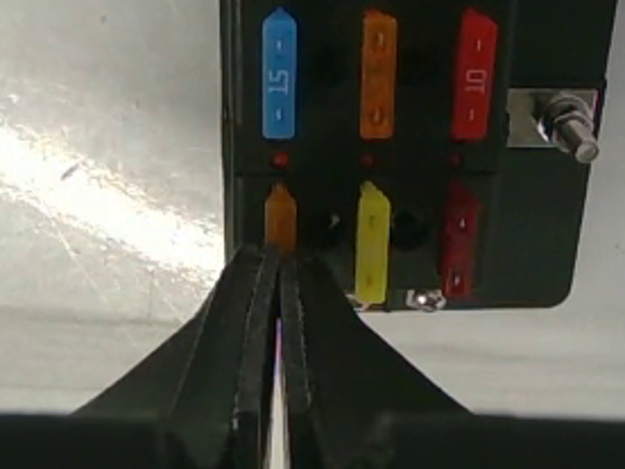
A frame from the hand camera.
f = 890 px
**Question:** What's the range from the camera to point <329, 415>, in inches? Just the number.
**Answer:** 3.1

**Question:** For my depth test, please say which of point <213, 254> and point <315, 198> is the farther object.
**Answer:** point <213, 254>

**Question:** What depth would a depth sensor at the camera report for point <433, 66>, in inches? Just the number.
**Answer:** 5.6

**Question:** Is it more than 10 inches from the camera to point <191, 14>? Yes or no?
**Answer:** no

